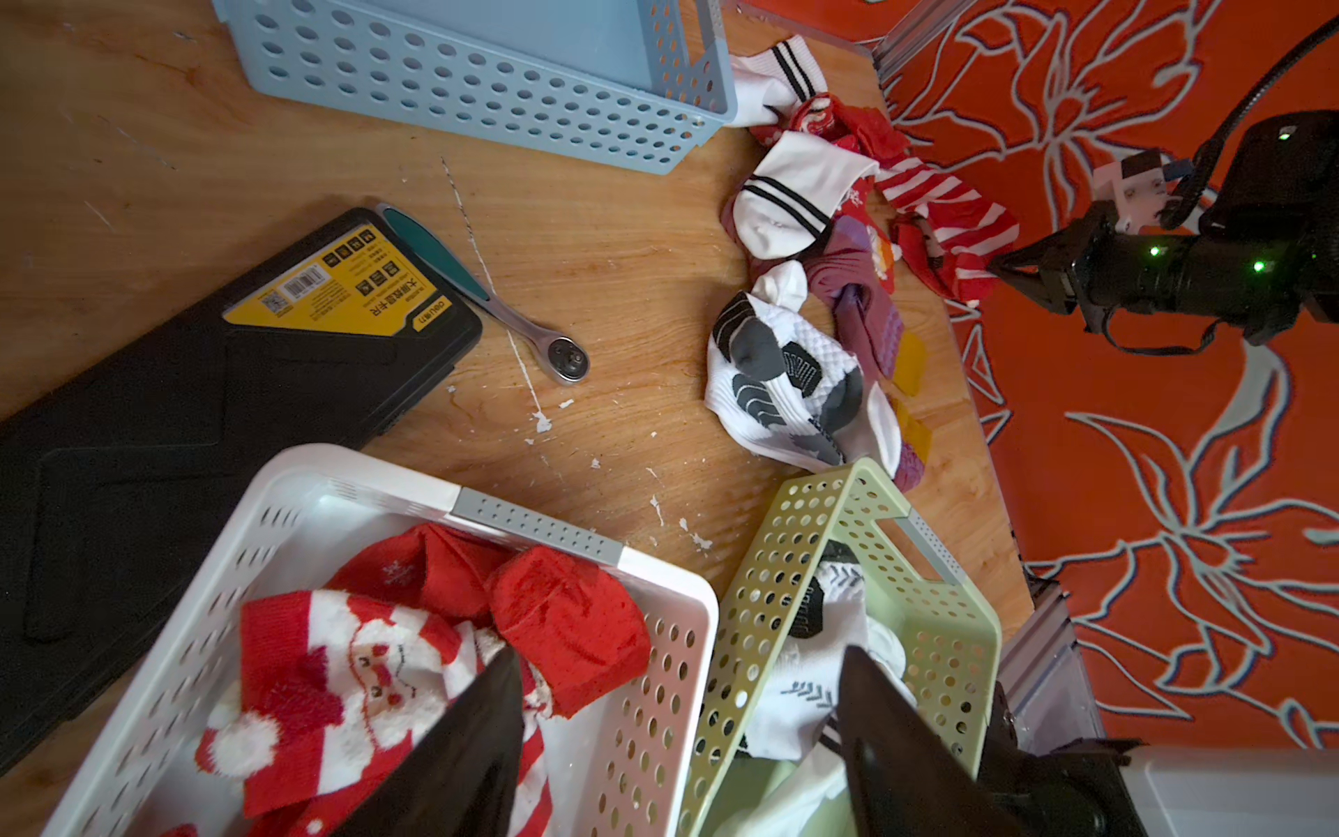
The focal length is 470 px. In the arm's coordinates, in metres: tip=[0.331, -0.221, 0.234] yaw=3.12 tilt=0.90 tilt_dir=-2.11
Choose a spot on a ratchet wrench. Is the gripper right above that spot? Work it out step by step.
Ratchet wrench: at (567, 359)
Going straight down, the gripper lands at: (506, 601)
Gap right in the image ≈ 0.033 m
Gap up in the image ≈ 0.132 m
Image right, in the arm's axes = (cos(yaw), sin(yaw)) = (cos(3.12), sin(3.12)) = (-1.000, 0.022)
Image up, in the arm's axes = (-sin(yaw), cos(yaw)) = (-0.022, -1.000)
Move = gap right · image right + gap up · image up = 0.033 · (-1.000, 0.022) + 0.132 · (-0.022, -1.000) = (-0.036, -0.131) m
New position = tip + move = (0.331, -0.221) + (-0.036, -0.131) = (0.295, -0.352) m
Distance to move = √((-0.036)² + (-0.131)²) = 0.136 m
Lined up (within 0.02 m)? 0.136 ≥ 0.02, so no
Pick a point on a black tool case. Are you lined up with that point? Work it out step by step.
Black tool case: at (217, 362)
Going straight down, the gripper lands at: (506, 601)
Gap right in the image ≈ -0.127 m
Gap up in the image ≈ 0.096 m
Image right, in the arm's axes = (cos(yaw), sin(yaw)) = (cos(3.12), sin(3.12)) = (-1.000, 0.022)
Image up, in the arm's axes = (-sin(yaw), cos(yaw)) = (-0.022, -1.000)
Move = gap right · image right + gap up · image up = -0.127 · (-1.000, 0.022) + 0.096 · (-0.022, -1.000) = (0.125, -0.099) m
New position = tip + move = (0.331, -0.221) + (0.125, -0.099) = (0.456, -0.320) m
Distance to move = √(0.125² + (-0.099)²) = 0.159 m
Lined up (within 0.02 m)? 0.159 ≥ 0.02, so no
